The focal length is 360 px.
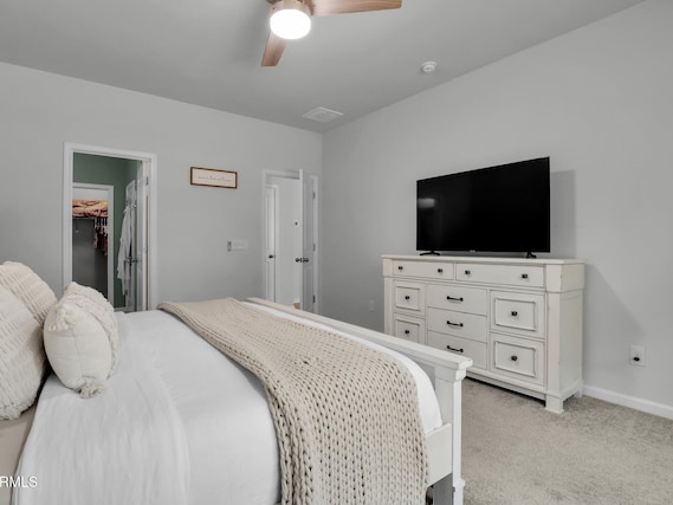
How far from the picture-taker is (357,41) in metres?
2.66

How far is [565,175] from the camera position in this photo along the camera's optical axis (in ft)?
8.76

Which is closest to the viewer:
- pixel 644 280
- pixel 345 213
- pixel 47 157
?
pixel 644 280

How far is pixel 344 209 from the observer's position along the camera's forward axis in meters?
4.52

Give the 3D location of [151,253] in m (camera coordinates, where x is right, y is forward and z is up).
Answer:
(-1.86, 3.52, -0.01)

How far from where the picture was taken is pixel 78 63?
9.40 ft

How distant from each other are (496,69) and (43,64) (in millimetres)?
3778

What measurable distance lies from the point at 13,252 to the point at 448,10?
150 inches

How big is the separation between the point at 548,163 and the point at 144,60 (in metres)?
3.19

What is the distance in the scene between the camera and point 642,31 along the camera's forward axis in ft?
7.70

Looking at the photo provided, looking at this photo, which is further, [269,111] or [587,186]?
[269,111]

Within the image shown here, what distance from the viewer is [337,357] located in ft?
4.13

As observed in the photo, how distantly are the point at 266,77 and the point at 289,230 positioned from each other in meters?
1.95

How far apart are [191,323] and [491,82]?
301 cm

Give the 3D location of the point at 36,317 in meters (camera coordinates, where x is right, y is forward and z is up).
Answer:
(-1.13, 1.29, -0.24)

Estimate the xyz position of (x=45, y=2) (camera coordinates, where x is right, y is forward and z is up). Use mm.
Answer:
(-1822, 2156, 1561)

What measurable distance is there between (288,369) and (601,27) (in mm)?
3045

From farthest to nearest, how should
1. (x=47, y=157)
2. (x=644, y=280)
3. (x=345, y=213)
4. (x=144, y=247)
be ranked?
(x=345, y=213)
(x=144, y=247)
(x=47, y=157)
(x=644, y=280)

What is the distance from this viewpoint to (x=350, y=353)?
4.30 ft

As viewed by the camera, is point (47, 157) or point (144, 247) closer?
point (47, 157)

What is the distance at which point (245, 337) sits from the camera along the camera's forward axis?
152cm

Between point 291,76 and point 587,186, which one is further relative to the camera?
point 291,76

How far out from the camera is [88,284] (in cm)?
545
